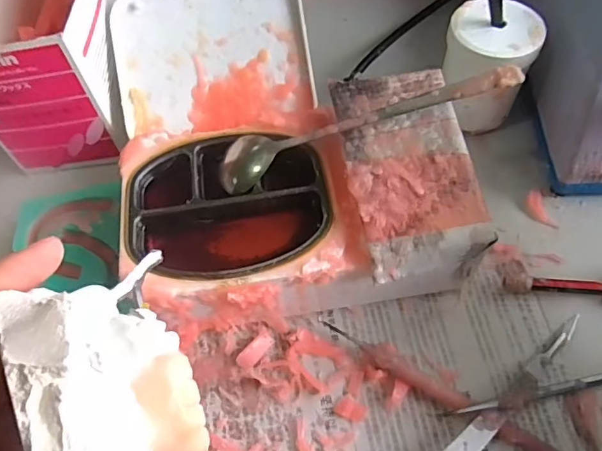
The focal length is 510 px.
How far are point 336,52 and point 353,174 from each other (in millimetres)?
189

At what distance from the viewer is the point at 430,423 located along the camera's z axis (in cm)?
26.6

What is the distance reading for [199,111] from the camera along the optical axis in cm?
34.3

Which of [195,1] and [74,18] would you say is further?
[195,1]

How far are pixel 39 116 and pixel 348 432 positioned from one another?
26.9 cm

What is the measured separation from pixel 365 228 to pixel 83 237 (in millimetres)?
176

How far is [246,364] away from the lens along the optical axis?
28.4 centimetres

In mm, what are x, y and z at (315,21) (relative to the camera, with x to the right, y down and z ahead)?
(12, -172, 444)

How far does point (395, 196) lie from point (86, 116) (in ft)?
0.678

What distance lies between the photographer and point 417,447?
26.0cm

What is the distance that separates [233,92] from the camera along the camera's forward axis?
34.6cm

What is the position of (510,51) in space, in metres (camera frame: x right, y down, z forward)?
(0.126, -0.104, 0.315)

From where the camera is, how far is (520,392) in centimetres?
25.7

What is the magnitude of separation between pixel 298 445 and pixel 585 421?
0.149 meters

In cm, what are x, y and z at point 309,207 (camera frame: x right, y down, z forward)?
(0.4, -0.9, 28.3)

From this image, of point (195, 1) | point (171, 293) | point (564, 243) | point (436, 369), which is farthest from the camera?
point (195, 1)

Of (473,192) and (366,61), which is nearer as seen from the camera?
(473,192)

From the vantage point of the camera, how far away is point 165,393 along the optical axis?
4.97 inches

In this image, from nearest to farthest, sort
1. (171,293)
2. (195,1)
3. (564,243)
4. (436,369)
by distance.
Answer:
(171,293) < (436,369) < (564,243) < (195,1)

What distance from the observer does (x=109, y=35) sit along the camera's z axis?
0.342 metres

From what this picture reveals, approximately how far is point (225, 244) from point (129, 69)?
14.7cm

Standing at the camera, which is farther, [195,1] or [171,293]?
[195,1]

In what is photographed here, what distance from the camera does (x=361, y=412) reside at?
26.8cm
